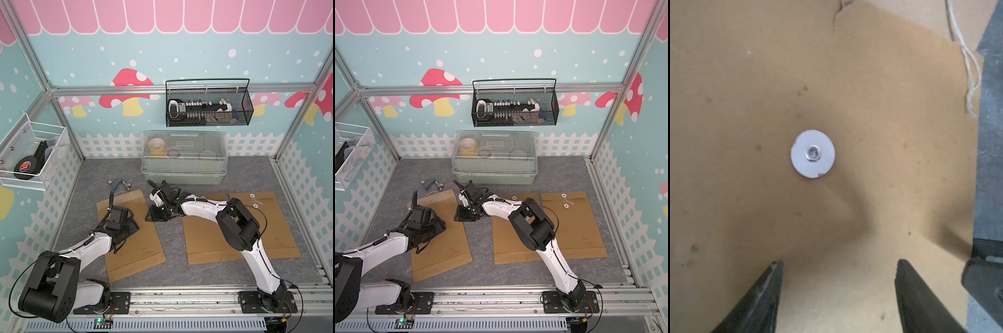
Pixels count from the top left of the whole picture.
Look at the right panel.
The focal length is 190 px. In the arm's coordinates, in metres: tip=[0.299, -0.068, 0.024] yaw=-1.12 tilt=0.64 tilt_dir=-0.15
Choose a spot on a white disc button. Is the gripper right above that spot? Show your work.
White disc button: pixel (812, 154)
Spot straight below the gripper: (831, 265)
Gap right in the picture ≈ -0.011 m
Gap up in the picture ≈ 0.057 m
Picture right, in the arm's axes = (cos(yaw), sin(yaw)) = (cos(-1.12), sin(-1.12)) = (0.436, -0.900)
Picture up, in the arm's axes = (-sin(yaw), cos(yaw)) = (0.900, 0.436)
Move = gap right × picture right + gap up × picture up = -0.011 × (0.436, -0.900) + 0.057 × (0.900, 0.436) = (0.047, 0.035) m
Goal = tip + move = (0.299, -0.068) + (0.047, 0.035) = (0.346, -0.033) m
Distance to move = √(0.047² + 0.035²) = 0.059 m
Lined up (within 0.02 m)? 0.059 ≥ 0.02, so no
